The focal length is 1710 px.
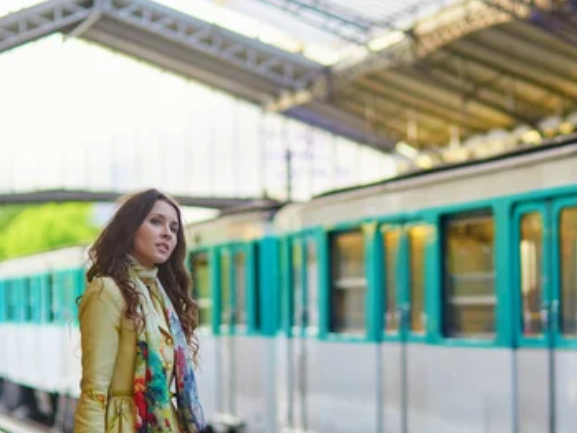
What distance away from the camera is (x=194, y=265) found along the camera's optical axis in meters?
18.9

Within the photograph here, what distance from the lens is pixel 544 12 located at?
1201 inches

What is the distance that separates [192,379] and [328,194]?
8.48 m

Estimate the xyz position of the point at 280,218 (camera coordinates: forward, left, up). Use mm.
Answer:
(15699, 76, -23)

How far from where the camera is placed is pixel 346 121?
4934cm

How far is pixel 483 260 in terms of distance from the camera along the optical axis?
10910 mm

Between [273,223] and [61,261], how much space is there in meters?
12.1

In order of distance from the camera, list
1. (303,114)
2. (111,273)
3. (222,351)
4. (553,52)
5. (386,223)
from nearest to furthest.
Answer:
1. (111,273)
2. (386,223)
3. (222,351)
4. (553,52)
5. (303,114)

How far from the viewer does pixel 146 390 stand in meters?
5.57

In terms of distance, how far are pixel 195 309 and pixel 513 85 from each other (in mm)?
34177

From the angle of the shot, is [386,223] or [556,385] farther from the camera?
[386,223]

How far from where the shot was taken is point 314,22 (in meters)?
40.8

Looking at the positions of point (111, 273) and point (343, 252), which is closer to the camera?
point (111, 273)

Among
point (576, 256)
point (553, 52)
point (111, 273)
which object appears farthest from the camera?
point (553, 52)

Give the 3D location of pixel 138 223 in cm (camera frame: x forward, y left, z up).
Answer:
(569, 50, -2)

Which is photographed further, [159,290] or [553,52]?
[553,52]

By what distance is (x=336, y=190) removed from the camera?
14.0 metres

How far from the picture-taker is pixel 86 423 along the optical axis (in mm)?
5444

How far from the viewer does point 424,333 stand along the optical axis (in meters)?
11.8

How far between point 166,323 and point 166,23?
40876 millimetres

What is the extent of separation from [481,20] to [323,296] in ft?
67.1

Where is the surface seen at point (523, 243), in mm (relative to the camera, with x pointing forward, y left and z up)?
(10320, -1424, -165)

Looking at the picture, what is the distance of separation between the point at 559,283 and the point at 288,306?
568 centimetres
